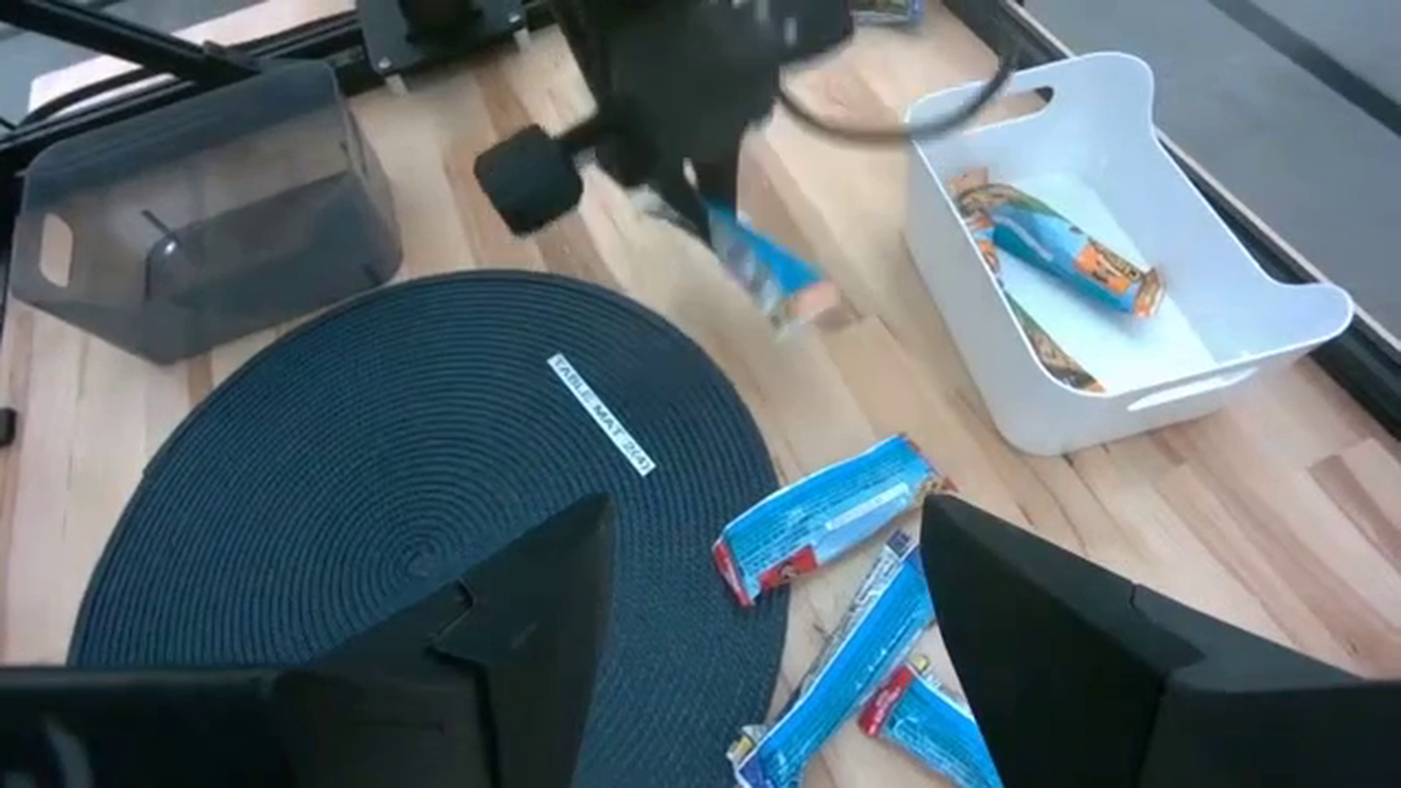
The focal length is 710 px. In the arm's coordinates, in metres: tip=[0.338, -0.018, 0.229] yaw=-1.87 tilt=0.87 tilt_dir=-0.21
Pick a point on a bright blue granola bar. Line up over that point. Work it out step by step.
Bright blue granola bar: pixel (756, 263)
Spot straight below the gripper: (778, 702)
Error right in the image ≈ -0.002 m
Error up in the image ≈ 0.195 m
Image right, in the arm's axes = (cos(yaw), sin(yaw)) = (cos(-1.87), sin(-1.87)) = (-0.295, -0.956)
Image up, in the arm's axes = (-sin(yaw), cos(yaw)) = (0.956, -0.295)
Move = error right · image right + error up · image up = -0.002 · (-0.295, -0.956) + 0.195 · (0.956, -0.295) = (0.187, -0.056) m
Goal = tip + move = (0.338, -0.018) + (0.187, -0.056) = (0.525, -0.074) m
Length of the move = √(0.187² + (-0.056)²) = 0.195 m
Already lined up (within 0.02 m)? 0.195 ≥ 0.02, so no
